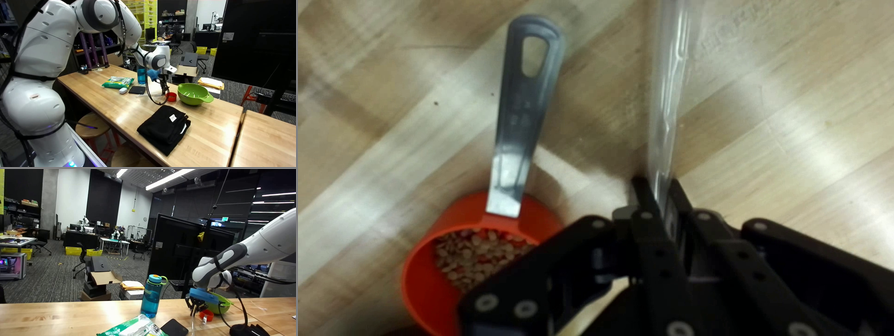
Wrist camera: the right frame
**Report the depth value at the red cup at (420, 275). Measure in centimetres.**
16.1 centimetres

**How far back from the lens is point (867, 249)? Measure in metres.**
0.196 metres

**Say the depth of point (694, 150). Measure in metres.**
0.166 metres

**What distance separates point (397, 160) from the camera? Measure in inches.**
6.4 inches

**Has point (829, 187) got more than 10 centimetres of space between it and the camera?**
yep

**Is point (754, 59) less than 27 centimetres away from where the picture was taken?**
yep

